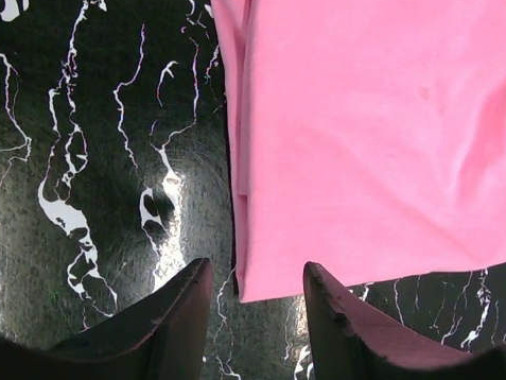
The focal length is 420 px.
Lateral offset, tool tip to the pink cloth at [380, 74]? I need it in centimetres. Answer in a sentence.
The arm's lateral step to align the jaws with the pink cloth at [380, 74] is 7.9 centimetres right.

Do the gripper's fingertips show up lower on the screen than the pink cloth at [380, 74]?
Yes.

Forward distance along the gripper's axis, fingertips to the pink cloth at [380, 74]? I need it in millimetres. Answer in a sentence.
Moving straight along its axis, the tool tip reaches the level of the pink cloth at [380, 74] after 167 millimetres.

